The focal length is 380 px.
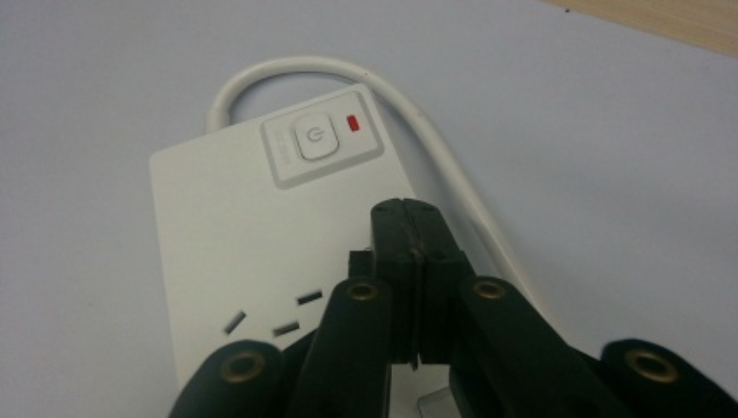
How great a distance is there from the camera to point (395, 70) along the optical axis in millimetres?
173

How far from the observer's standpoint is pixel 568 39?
0.172m

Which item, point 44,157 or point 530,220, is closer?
point 530,220

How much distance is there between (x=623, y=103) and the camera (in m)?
0.157

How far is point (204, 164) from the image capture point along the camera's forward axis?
13.2cm

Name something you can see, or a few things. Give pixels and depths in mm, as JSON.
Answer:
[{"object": "long white plastic power strip", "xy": [253, 216], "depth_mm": 123}, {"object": "small red plastic indicator", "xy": [352, 124], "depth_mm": 131}]

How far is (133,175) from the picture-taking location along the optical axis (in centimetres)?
16.3

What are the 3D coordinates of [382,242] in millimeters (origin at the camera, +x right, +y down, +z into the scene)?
(3, 7, 81)

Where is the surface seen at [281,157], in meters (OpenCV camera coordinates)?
(-0.030, -0.017, 0.128)

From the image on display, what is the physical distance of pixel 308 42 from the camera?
0.602 feet

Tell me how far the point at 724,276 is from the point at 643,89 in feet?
0.261

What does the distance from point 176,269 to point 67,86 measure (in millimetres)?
137

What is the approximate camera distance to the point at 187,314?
0.373 feet

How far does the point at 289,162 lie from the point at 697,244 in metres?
0.146

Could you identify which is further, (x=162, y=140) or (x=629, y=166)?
(x=162, y=140)

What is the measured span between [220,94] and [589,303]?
6.47 inches

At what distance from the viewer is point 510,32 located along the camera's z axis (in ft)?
0.578

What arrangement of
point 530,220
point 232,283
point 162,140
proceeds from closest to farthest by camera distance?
point 232,283, point 530,220, point 162,140
